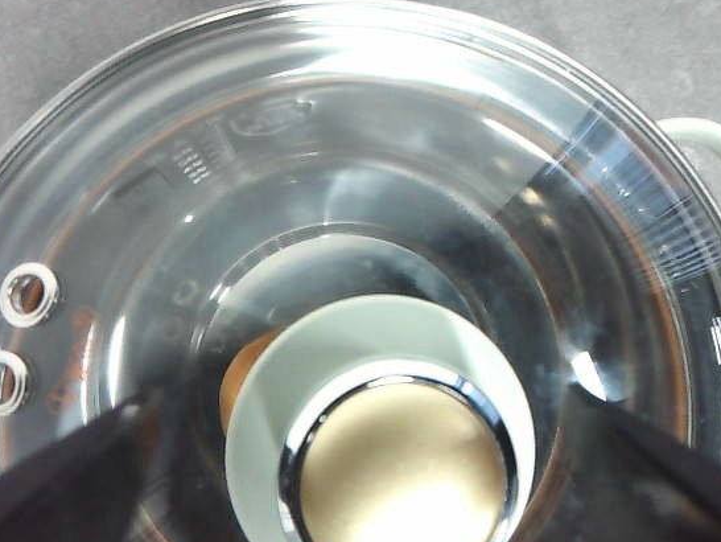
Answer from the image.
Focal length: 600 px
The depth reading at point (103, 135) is 16.8 centimetres.
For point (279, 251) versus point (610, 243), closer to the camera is point (610, 243).
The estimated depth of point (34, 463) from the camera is 9.6 centimetres.
